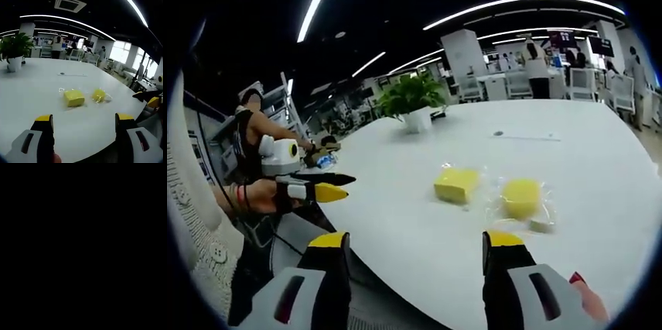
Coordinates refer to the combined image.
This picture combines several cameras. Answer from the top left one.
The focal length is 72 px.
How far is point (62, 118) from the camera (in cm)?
24.1
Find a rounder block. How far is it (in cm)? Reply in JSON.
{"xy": [98, 95], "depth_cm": 39.2}
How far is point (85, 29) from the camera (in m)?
4.817
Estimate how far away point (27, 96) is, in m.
0.263
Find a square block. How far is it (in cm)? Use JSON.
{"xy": [74, 98], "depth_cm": 31.2}
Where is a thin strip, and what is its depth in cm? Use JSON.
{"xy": [72, 75], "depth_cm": 63.2}
